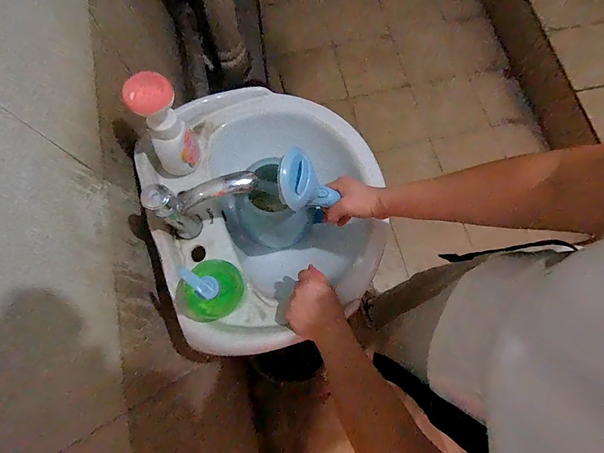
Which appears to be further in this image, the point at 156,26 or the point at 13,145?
the point at 156,26

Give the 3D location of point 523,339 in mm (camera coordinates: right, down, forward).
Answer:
(150, 77, 222)

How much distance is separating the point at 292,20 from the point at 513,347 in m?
1.656

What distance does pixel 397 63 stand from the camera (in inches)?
61.06

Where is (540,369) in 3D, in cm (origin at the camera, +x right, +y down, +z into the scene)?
(14.2, 8.5, 19.4)

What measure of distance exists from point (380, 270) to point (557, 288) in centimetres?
116.8

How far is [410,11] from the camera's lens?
4.410ft

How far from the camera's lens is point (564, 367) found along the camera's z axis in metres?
0.185

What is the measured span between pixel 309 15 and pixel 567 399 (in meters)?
1.656

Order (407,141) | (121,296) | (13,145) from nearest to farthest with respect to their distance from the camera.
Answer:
(13,145), (121,296), (407,141)

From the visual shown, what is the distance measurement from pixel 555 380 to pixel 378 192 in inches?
12.76

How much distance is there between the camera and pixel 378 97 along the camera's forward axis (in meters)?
1.693

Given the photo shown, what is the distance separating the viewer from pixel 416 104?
5.223 ft

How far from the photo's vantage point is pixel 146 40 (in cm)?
130.3

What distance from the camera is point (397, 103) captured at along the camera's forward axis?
1676 millimetres

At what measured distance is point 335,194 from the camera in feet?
1.642

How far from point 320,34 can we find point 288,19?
0.536 feet

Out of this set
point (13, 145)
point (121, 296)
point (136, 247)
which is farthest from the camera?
point (136, 247)

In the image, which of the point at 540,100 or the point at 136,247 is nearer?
the point at 136,247

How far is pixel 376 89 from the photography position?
1692 millimetres

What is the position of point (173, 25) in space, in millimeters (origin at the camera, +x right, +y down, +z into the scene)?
(-498, -781, 1266)

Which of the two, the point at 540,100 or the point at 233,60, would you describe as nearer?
the point at 540,100

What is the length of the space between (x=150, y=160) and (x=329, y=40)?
1.317 m
